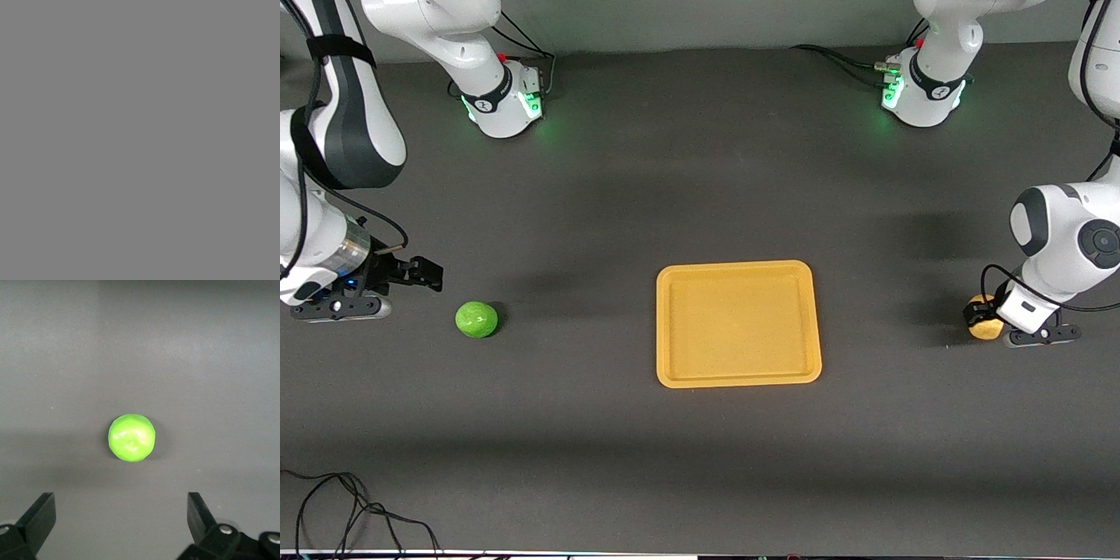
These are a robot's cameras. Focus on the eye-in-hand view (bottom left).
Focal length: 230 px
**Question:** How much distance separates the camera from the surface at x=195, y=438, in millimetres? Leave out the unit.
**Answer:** 417

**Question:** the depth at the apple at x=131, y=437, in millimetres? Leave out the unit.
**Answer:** 343

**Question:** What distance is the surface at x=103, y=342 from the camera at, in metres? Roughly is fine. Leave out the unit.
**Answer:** 0.38

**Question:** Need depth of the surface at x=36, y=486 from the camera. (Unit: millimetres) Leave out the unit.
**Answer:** 417

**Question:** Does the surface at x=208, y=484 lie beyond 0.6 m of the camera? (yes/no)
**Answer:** no

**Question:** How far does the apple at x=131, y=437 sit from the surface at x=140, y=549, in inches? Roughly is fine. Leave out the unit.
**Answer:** 10

